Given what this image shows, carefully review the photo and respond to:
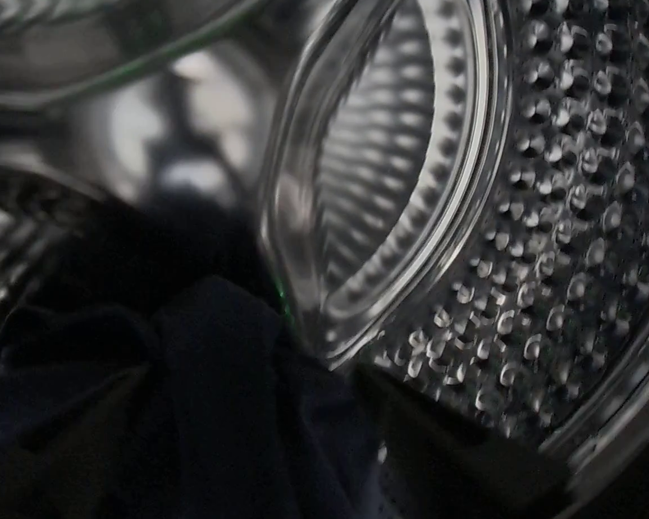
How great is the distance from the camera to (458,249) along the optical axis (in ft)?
0.882

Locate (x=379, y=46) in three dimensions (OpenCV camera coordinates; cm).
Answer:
(3.7, -11.5, 13.9)

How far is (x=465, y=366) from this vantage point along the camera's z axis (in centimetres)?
24.1

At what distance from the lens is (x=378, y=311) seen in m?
0.289

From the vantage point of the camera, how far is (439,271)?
27.8cm

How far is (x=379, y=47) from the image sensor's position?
0.139 m

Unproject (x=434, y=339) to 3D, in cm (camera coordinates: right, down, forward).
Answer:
(10.1, 7.3, 26.6)

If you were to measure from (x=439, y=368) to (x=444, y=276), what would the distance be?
82mm

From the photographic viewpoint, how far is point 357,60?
13.4 centimetres

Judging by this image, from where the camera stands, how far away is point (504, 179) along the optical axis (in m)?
0.240

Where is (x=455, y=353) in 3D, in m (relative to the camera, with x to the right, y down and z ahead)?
(0.115, 0.082, 0.251)

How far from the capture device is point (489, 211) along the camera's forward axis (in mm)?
252

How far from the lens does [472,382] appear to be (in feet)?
0.764
